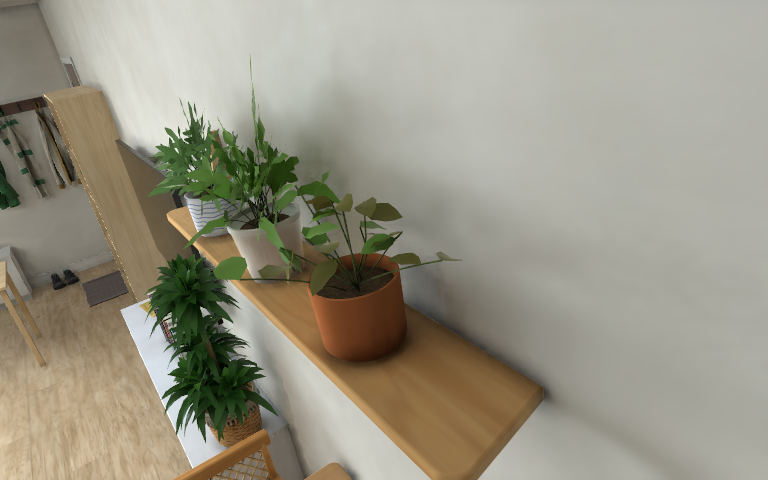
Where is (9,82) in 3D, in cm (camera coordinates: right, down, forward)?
(-341.0, -143.4, 473.8)

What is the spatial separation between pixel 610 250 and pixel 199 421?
191.6cm

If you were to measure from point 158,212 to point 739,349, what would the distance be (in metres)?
2.633

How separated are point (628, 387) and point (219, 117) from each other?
125.5 cm

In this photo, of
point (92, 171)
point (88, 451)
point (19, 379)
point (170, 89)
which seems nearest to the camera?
point (170, 89)

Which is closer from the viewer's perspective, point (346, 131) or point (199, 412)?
point (346, 131)

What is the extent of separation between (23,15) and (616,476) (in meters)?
5.820

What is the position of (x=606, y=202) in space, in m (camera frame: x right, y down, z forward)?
(0.219, -0.037, 0.513)

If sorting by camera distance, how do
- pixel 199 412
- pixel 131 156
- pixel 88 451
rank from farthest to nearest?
pixel 88 451, pixel 131 156, pixel 199 412

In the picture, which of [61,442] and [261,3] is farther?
[61,442]

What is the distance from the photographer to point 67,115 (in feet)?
10.299

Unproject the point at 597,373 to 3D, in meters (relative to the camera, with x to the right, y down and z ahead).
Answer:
(0.251, 0.157, 0.611)

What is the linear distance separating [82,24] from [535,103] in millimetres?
3230

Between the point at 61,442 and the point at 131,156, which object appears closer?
the point at 131,156

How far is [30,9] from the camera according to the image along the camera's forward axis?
468.2 centimetres

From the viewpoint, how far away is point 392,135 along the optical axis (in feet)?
2.557

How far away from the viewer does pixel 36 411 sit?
3.468 m

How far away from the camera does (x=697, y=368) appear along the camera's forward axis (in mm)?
498

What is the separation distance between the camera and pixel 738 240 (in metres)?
0.422

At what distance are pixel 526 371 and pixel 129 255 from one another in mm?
3437

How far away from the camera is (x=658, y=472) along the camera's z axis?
589mm

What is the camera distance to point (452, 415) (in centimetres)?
67.7

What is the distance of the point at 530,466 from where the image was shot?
0.805 meters
